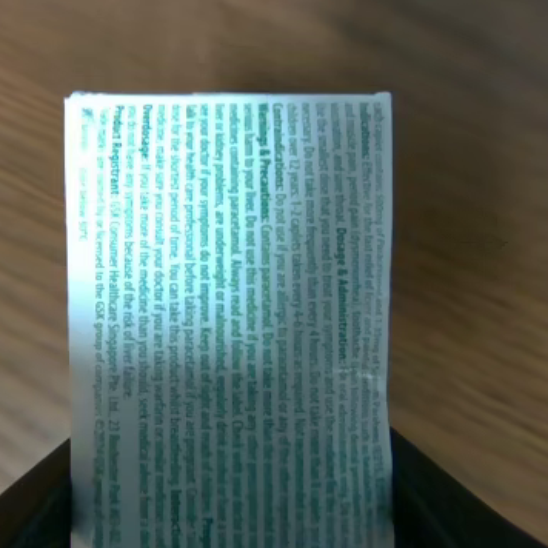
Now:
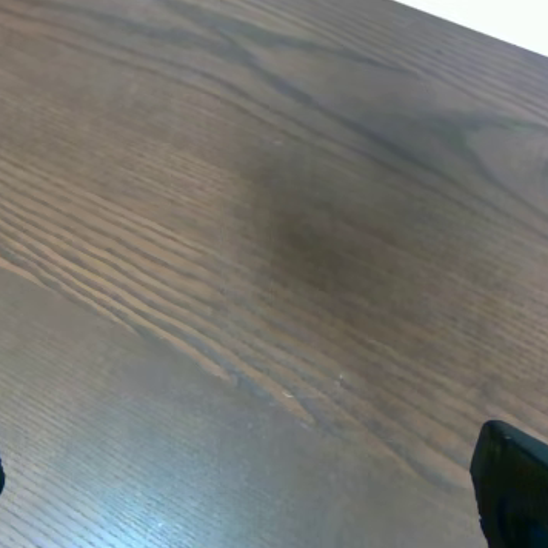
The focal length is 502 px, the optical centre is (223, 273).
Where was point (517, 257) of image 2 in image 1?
out of view
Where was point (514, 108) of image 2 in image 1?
out of view
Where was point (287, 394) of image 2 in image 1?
out of view
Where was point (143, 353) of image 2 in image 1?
out of view
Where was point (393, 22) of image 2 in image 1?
out of view
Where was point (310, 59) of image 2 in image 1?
out of view
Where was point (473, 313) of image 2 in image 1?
out of view
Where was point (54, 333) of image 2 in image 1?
out of view
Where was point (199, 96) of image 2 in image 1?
out of view
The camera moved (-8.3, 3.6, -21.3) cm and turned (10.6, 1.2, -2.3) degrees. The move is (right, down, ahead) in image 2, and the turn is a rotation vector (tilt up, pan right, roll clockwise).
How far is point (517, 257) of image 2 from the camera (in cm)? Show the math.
Match in image 1: out of view, so can't triangulate
Depth by eye ≈ 36.9 cm
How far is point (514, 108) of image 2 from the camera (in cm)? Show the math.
Match in image 1: out of view, so can't triangulate
Depth by eye ≈ 40.6 cm
